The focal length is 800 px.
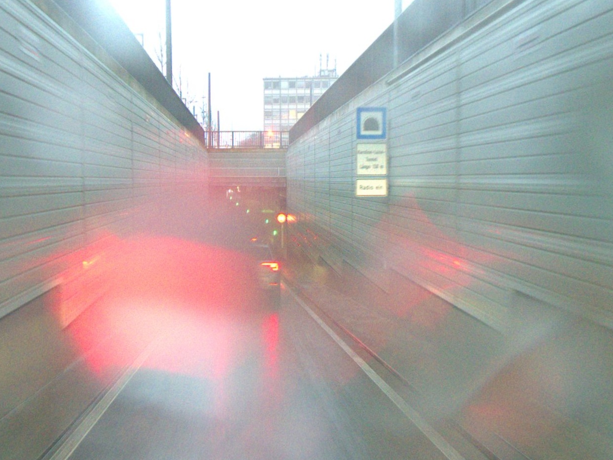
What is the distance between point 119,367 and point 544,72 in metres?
5.46

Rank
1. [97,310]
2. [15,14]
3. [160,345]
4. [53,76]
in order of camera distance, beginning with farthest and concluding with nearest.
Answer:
[160,345] → [97,310] → [53,76] → [15,14]

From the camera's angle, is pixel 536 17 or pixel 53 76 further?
pixel 53 76

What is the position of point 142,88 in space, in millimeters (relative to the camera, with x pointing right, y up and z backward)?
(-3387, 2786, -16377)

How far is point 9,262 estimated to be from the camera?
264 inches

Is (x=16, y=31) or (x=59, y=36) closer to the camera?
(x=16, y=31)

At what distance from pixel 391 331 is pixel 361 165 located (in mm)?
3379

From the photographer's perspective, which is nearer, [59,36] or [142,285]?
[59,36]

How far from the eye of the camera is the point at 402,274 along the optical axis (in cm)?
1510

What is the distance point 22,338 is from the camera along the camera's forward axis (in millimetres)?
7065

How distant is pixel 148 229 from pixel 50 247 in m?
8.92

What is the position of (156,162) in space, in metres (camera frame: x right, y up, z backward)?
(-3.51, 1.51, -18.63)

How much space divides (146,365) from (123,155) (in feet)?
15.9

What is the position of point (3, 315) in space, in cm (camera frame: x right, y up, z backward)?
(-247, -66, -640)

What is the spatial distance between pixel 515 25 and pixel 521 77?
23.8 inches

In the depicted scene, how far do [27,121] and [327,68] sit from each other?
8637 millimetres

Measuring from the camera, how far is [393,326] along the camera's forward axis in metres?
15.1

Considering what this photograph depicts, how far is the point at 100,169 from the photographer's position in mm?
11245

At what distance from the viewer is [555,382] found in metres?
7.65

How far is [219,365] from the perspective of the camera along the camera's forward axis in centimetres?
1891

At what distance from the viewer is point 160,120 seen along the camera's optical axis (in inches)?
772

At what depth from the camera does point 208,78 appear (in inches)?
587

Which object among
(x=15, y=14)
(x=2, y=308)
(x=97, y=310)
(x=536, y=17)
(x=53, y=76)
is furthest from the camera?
(x=97, y=310)
